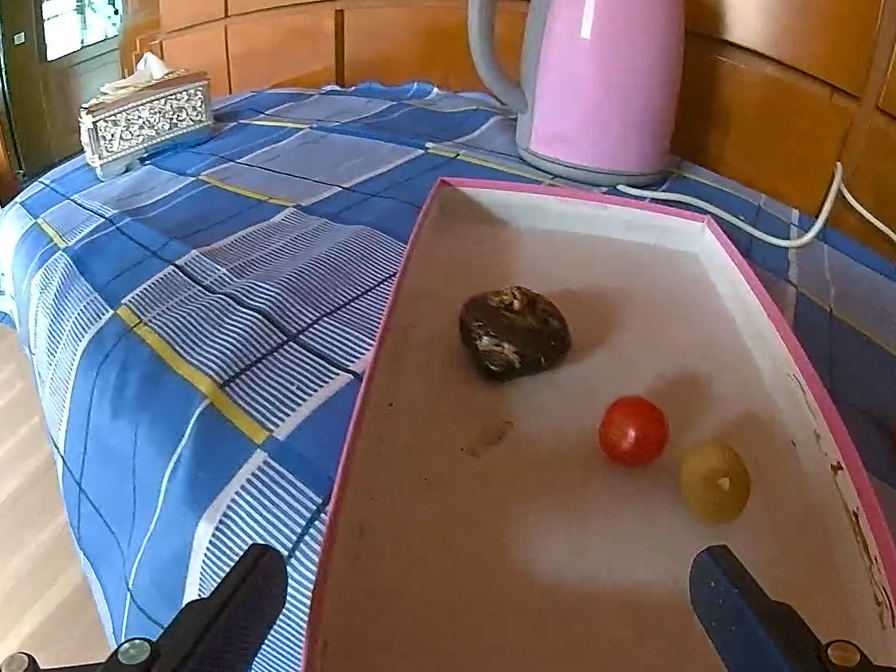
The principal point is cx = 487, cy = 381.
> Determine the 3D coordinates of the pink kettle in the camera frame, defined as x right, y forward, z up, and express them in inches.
3.5, 12.4, 10.8
